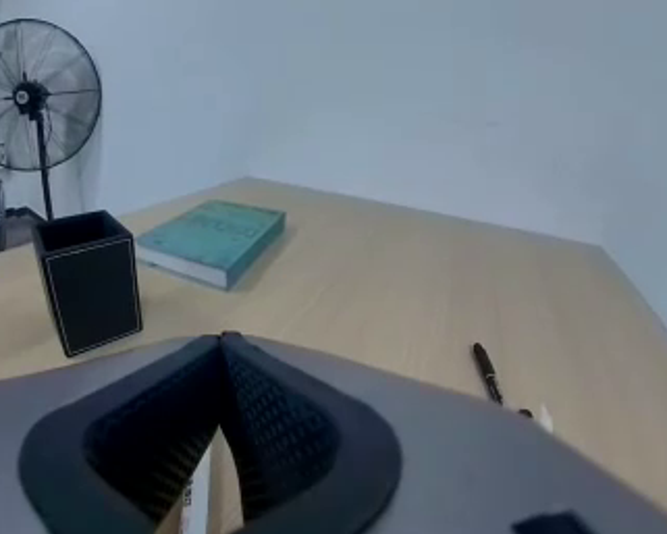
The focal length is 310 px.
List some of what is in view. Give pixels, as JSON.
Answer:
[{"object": "white pen", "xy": [185, 530]}]

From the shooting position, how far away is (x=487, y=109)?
672 mm

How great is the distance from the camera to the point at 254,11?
70.0cm

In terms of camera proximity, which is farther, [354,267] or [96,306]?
[354,267]

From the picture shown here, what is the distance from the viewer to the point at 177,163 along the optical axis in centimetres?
101.8

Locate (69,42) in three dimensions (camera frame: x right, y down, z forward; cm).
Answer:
(-117.6, -101.1, 84.6)

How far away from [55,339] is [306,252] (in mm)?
388

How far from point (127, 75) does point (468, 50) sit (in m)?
1.225

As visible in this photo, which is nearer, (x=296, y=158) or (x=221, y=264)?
(x=221, y=264)

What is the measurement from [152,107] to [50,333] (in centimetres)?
105.0

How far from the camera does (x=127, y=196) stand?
118.6cm

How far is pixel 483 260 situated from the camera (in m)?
0.588

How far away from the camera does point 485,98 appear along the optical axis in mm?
663

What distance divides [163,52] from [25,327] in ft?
3.514

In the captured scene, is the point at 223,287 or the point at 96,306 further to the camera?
the point at 223,287

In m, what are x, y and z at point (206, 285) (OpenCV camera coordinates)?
(-0.165, 0.030, 0.402)

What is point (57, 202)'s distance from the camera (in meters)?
1.474

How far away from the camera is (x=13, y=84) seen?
767mm
